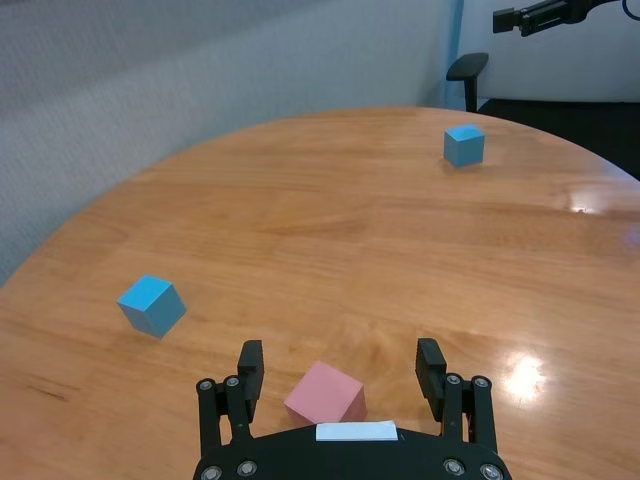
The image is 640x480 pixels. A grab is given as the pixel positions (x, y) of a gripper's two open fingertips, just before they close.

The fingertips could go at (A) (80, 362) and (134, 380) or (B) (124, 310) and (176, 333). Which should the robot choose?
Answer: B

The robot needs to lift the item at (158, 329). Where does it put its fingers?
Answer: [[120, 332], [190, 295]]

